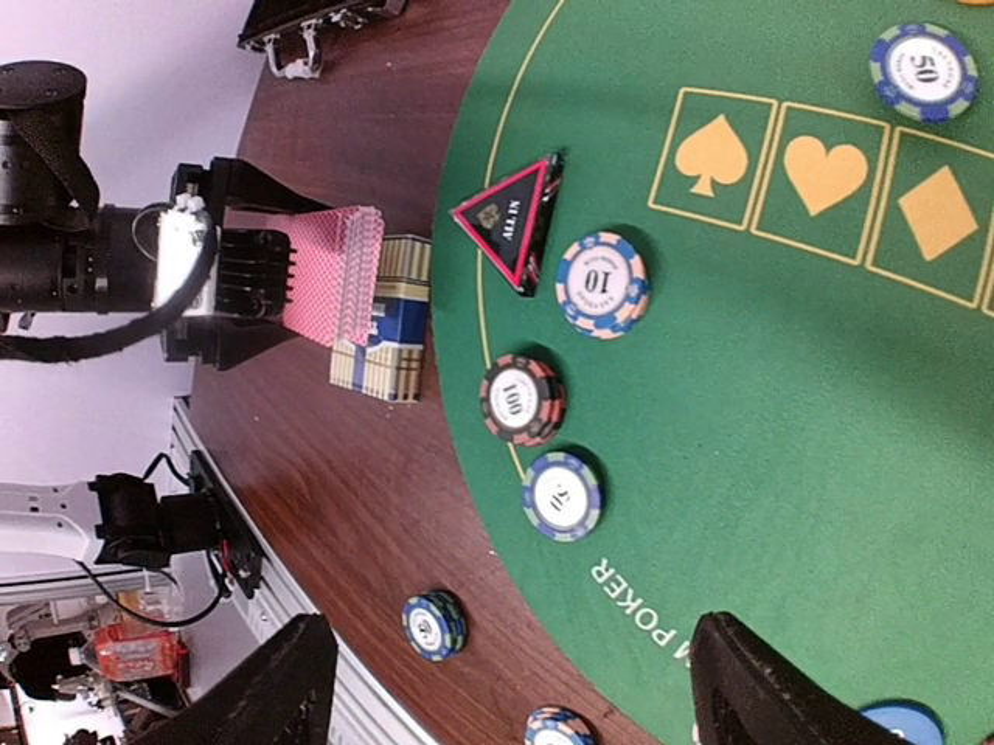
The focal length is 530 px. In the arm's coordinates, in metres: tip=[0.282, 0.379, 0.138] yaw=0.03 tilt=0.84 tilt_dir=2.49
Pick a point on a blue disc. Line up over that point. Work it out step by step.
Blue disc: at (920, 92)
Spot straight below the gripper: (722, 526)
Offset right in the image ≈ 0.092 m
Offset up in the image ≈ 0.145 m
Image right, in the arm's axes = (cos(yaw), sin(yaw)) = (cos(0.03), sin(0.03)) = (1.000, 0.030)
Image up, in the arm's axes = (-sin(yaw), cos(yaw)) = (-0.030, 1.000)
Move = offset right × image right + offset up × image up = 0.092 × (1.000, 0.030) + 0.145 × (-0.030, 1.000) = (0.088, 0.148) m
New position = tip + move = (0.282, 0.379) + (0.088, 0.148) = (0.370, 0.527) m
Length of the move = √(0.088² + 0.148²) = 0.172 m
Lined up before the move (within 0.02 m)? 0.172 ≥ 0.02, so no
